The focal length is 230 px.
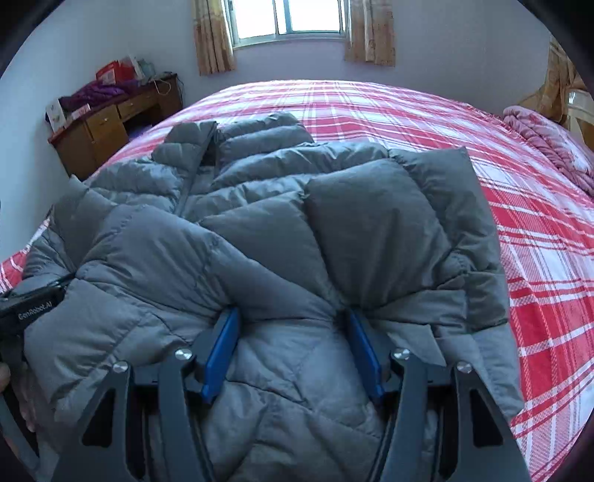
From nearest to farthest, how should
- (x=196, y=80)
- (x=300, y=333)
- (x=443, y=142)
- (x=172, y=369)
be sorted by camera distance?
(x=172, y=369)
(x=300, y=333)
(x=443, y=142)
(x=196, y=80)

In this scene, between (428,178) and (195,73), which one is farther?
(195,73)

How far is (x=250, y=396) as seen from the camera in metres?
0.07

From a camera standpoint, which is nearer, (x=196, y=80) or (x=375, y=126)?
(x=375, y=126)

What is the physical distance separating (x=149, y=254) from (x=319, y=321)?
99 mm

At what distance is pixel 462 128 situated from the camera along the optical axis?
1.217 feet

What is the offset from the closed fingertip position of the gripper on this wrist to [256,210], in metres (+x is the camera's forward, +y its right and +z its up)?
(0.004, -0.021, 0.062)

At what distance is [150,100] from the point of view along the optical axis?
128.8cm

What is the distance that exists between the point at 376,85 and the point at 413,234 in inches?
43.60

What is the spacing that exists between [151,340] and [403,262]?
0.414 feet

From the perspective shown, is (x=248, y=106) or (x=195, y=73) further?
(x=195, y=73)

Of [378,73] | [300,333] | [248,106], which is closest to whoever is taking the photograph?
[300,333]

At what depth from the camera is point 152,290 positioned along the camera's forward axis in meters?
0.10

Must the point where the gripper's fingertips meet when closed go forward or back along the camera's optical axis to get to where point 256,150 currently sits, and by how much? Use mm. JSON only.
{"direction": "forward", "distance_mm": 83}

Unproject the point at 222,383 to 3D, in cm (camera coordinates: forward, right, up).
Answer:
(7.4, -2.5, -4.9)

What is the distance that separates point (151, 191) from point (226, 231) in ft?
0.40

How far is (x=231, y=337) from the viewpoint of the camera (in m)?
0.09

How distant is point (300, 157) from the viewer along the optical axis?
18.1 centimetres

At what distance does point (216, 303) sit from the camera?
0.11 m

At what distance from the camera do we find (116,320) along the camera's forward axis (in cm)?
8.5

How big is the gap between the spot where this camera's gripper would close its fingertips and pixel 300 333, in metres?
0.03

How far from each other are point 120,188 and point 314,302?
228mm

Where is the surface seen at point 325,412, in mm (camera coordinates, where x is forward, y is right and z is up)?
(66, 13, -57)

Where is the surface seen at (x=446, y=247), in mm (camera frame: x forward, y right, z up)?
(102, 84, 4)

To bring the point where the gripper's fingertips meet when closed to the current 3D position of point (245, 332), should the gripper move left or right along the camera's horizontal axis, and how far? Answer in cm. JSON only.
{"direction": "left", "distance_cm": 2.3}

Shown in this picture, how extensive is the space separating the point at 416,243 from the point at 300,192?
76mm

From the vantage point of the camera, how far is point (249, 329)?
0.355ft
